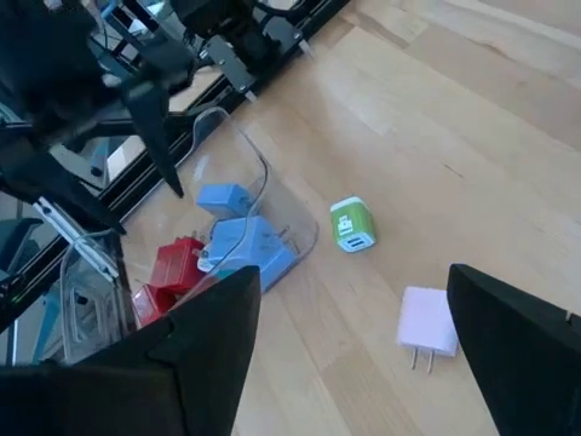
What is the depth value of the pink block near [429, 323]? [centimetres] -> 28.1 centimetres
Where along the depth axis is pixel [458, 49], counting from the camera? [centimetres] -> 41.4 centimetres
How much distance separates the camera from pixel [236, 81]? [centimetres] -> 59.5 centimetres
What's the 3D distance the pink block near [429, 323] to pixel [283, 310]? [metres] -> 0.155 metres
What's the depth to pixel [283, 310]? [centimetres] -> 39.2 centimetres
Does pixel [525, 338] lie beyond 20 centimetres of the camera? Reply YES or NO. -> NO
